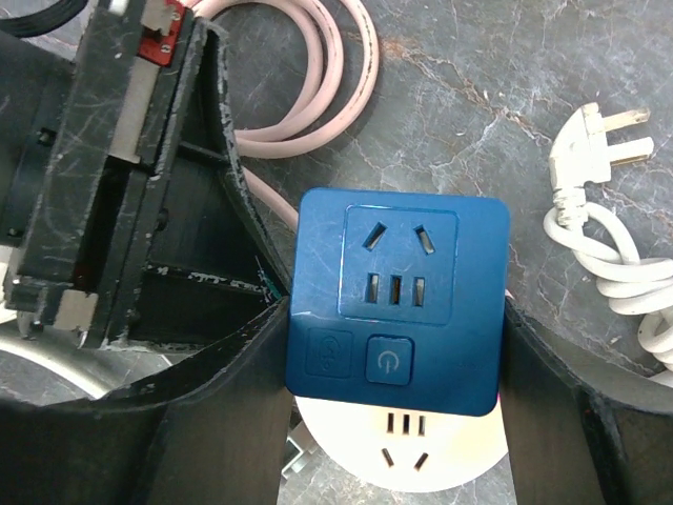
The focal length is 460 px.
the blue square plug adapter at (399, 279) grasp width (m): 0.058
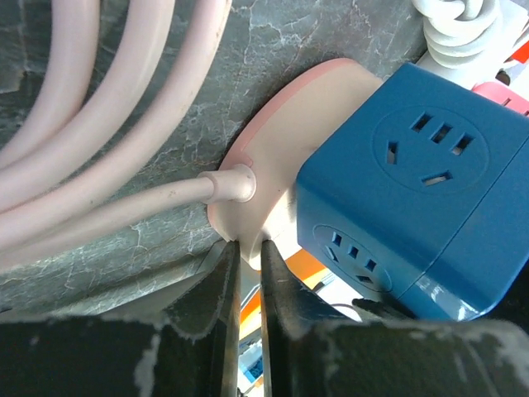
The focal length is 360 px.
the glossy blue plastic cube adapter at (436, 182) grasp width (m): 0.061
